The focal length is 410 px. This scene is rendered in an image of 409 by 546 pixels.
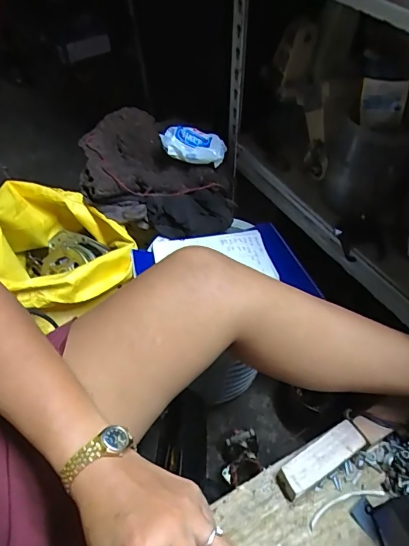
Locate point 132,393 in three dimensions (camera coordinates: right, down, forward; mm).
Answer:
(-73, 122, 415)

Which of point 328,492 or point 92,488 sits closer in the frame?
point 92,488

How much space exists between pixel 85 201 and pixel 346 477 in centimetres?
63.4

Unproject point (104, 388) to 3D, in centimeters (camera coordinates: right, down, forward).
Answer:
(-10.1, 11.6, 41.5)

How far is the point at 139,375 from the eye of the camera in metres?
0.412

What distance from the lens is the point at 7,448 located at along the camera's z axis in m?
0.382

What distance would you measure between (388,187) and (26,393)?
60.0 cm

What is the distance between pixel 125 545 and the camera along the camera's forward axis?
0.816ft

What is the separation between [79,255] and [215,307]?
422 millimetres

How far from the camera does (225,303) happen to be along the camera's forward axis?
43.1 cm

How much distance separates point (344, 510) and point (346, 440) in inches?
3.43

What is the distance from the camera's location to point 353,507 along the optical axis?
1.777 feet

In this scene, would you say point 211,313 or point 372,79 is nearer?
point 211,313

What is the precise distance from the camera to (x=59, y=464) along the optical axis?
31.5cm

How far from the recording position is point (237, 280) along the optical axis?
44.2 centimetres

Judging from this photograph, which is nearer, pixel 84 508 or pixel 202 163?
pixel 84 508

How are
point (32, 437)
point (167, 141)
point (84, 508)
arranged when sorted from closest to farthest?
point (84, 508) → point (32, 437) → point (167, 141)

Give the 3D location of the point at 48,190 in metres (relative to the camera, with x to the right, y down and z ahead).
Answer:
(-0.294, -0.156, 0.773)

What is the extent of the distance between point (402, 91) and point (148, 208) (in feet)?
1.528

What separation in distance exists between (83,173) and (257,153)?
0.348 m

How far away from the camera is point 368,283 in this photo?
698 millimetres

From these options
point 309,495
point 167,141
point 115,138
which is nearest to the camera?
point 309,495

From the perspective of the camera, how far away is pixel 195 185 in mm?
815
